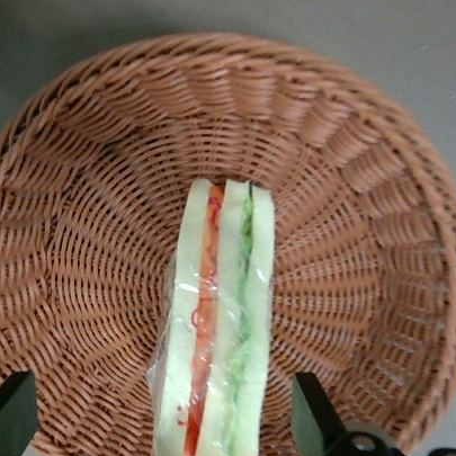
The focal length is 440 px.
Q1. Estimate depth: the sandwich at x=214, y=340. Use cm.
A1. about 20.4 centimeters

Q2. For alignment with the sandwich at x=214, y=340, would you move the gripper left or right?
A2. right

